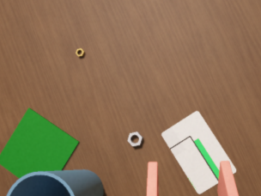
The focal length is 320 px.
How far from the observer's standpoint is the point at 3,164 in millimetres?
436

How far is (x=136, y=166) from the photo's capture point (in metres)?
0.397

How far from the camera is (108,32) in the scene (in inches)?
16.66

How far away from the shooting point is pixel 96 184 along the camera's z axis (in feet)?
1.247

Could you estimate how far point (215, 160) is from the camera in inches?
14.73

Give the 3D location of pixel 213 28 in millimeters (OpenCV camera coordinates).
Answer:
(103, -86, 391)

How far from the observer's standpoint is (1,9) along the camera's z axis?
0.464 meters

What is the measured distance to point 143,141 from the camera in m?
0.398

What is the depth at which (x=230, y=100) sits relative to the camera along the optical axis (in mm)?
378

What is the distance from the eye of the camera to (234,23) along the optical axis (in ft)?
1.265
